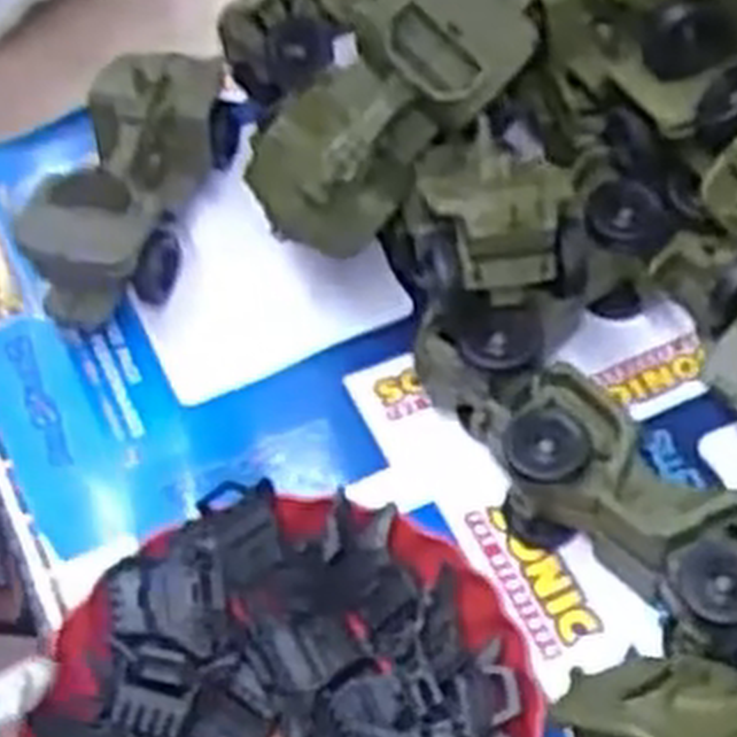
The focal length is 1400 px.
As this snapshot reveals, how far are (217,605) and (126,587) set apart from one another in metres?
0.05

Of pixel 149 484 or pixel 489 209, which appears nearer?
pixel 489 209

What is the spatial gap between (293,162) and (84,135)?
24.7 cm

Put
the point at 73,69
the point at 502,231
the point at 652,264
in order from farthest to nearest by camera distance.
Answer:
the point at 73,69 > the point at 652,264 > the point at 502,231

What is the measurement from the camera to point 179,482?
2.597 ft

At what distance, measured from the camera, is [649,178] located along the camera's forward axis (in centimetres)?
80.9

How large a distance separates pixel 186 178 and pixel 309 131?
14.8 centimetres

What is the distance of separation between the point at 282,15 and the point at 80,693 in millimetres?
442

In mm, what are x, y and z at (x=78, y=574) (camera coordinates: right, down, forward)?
(-160, 114, 772)

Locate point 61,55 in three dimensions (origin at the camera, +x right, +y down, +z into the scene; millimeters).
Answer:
(-213, -217, 998)

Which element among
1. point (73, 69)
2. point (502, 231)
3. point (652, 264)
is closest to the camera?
point (502, 231)

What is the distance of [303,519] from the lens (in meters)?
0.72

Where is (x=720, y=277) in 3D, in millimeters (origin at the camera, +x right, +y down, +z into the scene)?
(190, -49, 753)

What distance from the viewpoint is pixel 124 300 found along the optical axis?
0.84m

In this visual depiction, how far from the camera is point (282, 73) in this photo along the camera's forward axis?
89.4 cm

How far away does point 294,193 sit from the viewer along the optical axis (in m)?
0.76

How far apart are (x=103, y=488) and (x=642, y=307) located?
333mm

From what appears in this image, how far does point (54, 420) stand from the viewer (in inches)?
32.38

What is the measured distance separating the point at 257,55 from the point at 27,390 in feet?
0.83

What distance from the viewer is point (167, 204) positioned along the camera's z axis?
865 mm

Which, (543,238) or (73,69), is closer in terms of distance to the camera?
(543,238)

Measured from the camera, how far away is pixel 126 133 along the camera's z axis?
0.86 m

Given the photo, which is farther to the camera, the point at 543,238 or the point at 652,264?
the point at 652,264
